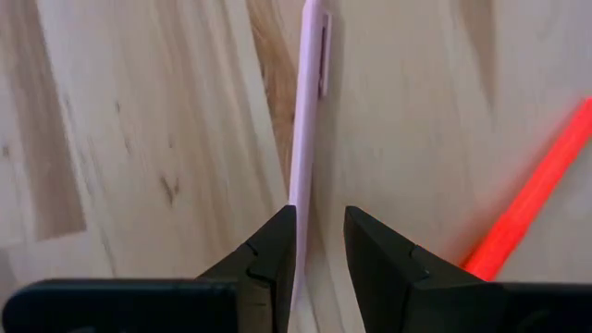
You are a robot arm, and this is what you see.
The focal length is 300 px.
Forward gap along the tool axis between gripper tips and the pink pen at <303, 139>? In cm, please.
The pink pen at <303, 139> is 3.5 cm ahead.
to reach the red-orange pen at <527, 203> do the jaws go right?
Yes.
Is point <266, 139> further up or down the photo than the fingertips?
In the photo, point <266, 139> appears further up.
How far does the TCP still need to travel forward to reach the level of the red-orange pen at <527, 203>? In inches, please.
Estimated 1.0 in.
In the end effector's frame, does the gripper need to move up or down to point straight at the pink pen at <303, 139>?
Move the gripper up.
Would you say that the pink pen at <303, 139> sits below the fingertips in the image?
No.
